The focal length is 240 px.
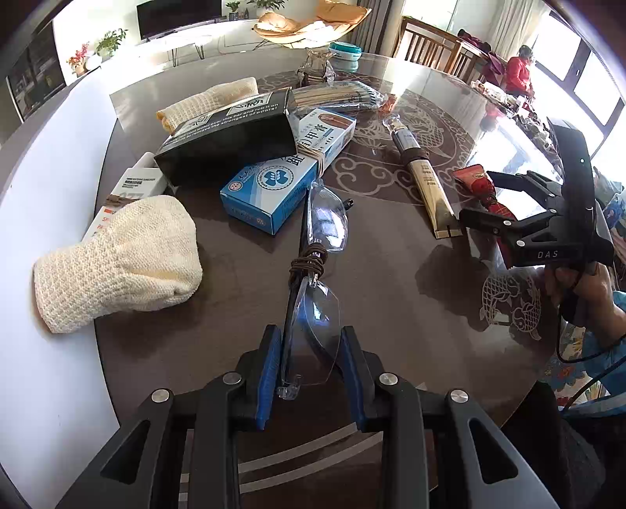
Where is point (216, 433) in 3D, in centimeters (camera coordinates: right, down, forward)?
(-2.5, 4.5, 5.2)

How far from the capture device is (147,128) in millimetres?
208

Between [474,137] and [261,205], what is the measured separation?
38.7 cm

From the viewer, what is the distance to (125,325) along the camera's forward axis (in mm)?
120

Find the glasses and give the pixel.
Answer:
[313,313]

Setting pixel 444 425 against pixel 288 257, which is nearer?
pixel 444 425

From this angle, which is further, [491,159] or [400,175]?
[491,159]

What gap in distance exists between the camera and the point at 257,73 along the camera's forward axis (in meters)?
0.29

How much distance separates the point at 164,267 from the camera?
0.11 m

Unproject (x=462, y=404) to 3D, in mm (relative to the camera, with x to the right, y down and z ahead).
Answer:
(52, 45, 59)

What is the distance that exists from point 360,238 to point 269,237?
0.06 m

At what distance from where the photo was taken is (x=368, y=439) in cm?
10.9

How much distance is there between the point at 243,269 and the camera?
0.14 metres

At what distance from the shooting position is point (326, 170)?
0.19 metres

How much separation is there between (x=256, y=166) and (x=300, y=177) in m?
0.03

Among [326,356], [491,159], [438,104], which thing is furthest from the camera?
[438,104]

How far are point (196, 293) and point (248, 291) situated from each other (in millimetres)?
33

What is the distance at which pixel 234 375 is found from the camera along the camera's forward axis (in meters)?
0.08
